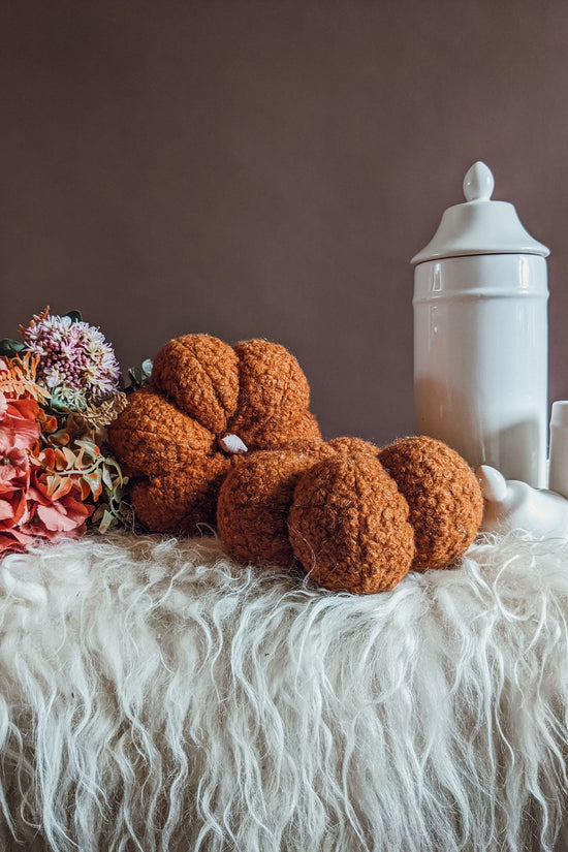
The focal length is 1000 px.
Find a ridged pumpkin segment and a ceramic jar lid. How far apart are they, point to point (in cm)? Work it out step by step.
Ridged pumpkin segment: pixel (351, 525), depth ≈ 70.1 cm
Ceramic jar lid: pixel (479, 224), depth ≈ 92.8 cm
Offset in the image plane ≈ 28.9 cm
Depth offset = 92.8 − 70.1 = 22.7 cm
Distance = √(offset in the image plane² + depth offset²) = √(28.9² + 22.7²) = 36.7 cm
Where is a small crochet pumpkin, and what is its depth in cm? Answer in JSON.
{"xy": [351, 511], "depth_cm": 70.3}
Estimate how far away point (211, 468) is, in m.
0.839
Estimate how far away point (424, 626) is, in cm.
69.7
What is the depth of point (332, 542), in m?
0.706
